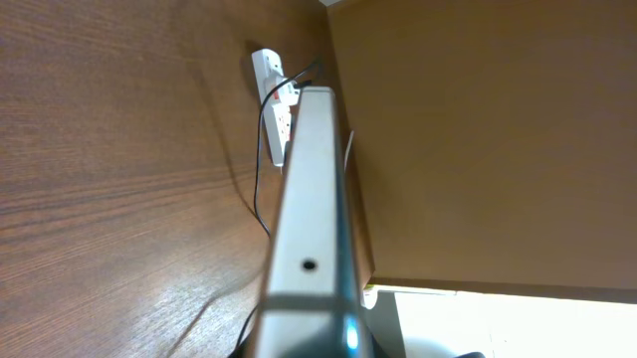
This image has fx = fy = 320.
- If I'm looking through this camera, how far away is point (429, 247)? Give it in inches.
- 34.3 in
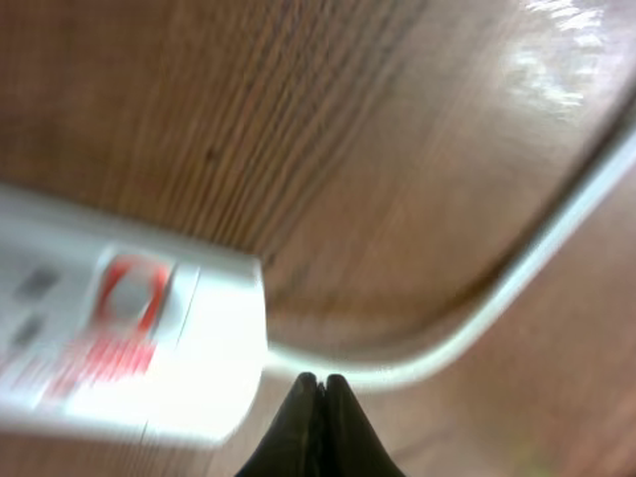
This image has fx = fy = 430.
- If I'm looking through this camera, how far away is point (562, 306)? Give it in inches.
- 7.8 in
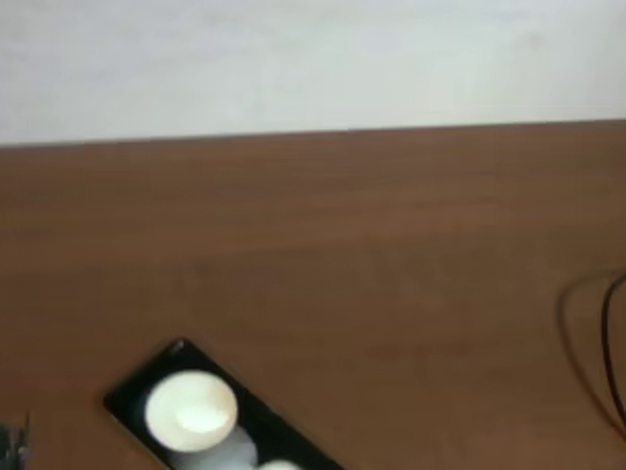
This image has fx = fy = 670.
- If I'm looking through this camera, how far away is point (188, 425)? Give it in inches.
- 16.5 in
